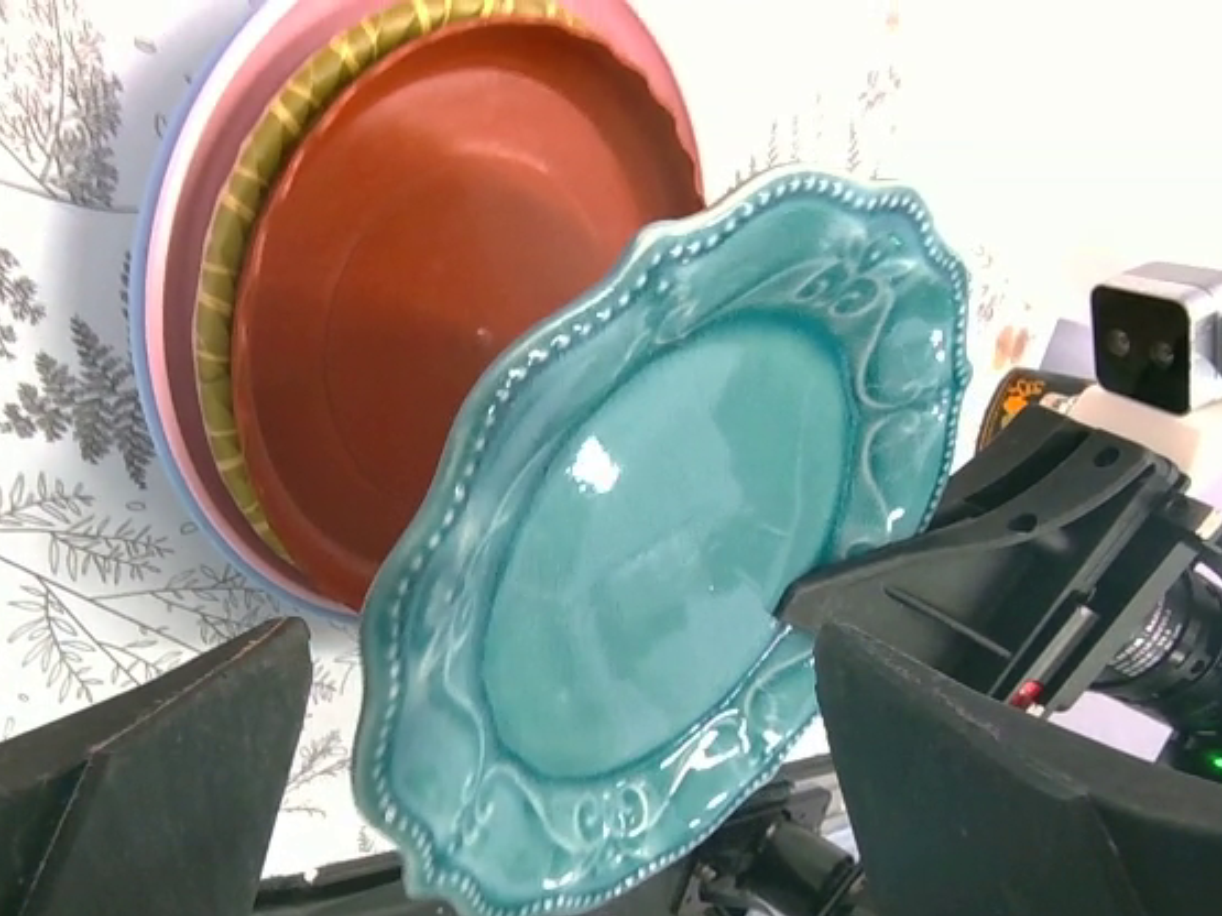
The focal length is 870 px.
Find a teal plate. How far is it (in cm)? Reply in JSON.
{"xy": [729, 423], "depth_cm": 21.8}
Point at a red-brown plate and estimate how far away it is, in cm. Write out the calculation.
Location: (485, 170)
Opposite edges: (249, 467), (607, 49)
Apparent span = √((607 − 249)² + (467 − 49)²) = 550 px
True span ≈ 14.7 cm
Distance = focal length × true span / apparent span = 870 × 14.7 / 550 = 23.3 cm
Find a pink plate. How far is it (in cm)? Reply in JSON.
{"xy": [241, 78], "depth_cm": 18.6}
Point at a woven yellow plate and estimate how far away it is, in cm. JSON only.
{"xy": [353, 53], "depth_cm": 19.4}
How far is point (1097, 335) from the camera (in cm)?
30.0
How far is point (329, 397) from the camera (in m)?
0.231
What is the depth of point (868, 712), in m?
0.123
